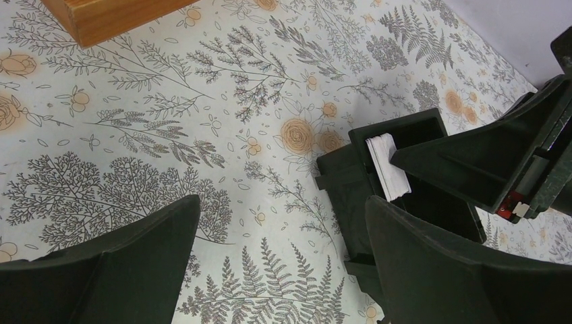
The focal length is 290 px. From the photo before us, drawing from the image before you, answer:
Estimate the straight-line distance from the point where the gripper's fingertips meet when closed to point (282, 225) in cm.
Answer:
13.2

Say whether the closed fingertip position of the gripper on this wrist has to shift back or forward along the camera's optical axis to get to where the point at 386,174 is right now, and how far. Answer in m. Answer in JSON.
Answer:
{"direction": "forward", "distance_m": 0.089}

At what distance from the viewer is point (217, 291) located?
238mm

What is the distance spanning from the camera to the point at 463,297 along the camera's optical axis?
0.224 feet

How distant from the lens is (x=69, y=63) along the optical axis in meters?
0.225

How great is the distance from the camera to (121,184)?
224 mm

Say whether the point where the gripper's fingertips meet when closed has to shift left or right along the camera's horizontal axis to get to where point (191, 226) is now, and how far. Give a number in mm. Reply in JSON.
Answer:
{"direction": "left", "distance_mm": 43}

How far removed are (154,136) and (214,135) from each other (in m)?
0.050

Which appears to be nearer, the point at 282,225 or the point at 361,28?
the point at 282,225

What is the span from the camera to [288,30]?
328 millimetres

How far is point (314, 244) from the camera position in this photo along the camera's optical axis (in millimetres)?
287

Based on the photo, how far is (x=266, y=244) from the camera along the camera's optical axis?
0.265 metres

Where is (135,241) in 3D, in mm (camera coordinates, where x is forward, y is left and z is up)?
(87, 46, -23)

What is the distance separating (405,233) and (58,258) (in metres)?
0.103

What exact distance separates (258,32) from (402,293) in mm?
289

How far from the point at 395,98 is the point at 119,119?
32.2 cm

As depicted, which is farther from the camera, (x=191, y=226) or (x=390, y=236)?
(x=191, y=226)

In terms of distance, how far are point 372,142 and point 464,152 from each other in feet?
0.224

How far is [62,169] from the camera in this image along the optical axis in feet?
0.686

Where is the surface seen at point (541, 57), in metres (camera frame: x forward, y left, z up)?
(0.557, -0.492, 0.208)

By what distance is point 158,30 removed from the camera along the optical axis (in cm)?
26.2

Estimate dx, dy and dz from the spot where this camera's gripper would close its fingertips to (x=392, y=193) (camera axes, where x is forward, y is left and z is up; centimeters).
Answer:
(8.7, -8.8, -0.4)

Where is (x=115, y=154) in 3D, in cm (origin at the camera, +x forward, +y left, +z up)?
(22.6, 13.5, 0.8)

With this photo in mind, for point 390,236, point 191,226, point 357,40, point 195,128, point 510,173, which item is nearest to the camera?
point 390,236

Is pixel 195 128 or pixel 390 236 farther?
pixel 195 128

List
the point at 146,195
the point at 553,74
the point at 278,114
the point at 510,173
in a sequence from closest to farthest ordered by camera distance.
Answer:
the point at 510,173
the point at 146,195
the point at 278,114
the point at 553,74

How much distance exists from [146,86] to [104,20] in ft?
0.178
